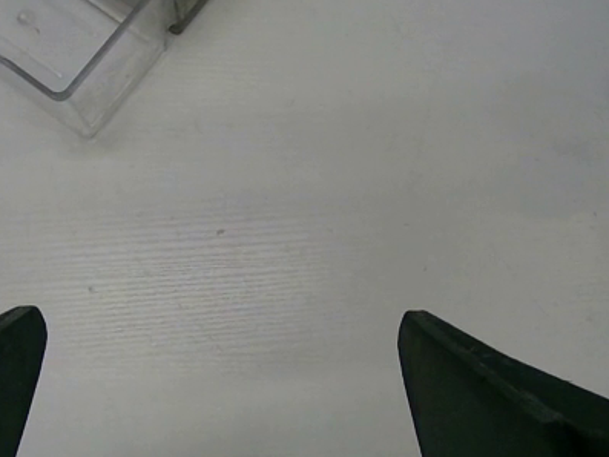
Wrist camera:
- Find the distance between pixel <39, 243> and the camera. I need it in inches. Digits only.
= 12.1
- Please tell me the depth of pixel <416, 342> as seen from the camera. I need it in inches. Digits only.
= 5.4
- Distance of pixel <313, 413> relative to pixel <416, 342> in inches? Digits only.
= 7.2
